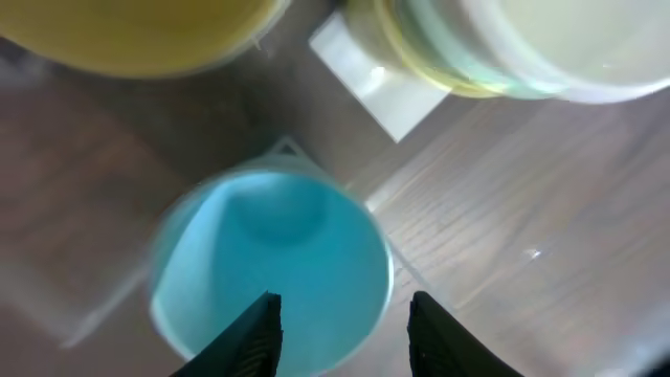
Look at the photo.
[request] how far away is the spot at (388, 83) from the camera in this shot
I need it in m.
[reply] Around 0.182 meters.
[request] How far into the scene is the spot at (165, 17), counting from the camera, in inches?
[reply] The depth is 5.4 inches.
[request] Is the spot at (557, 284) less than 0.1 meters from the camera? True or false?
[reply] false
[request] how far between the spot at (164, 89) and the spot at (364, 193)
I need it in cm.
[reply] 12.1 centimeters
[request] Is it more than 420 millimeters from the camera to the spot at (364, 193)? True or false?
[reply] false
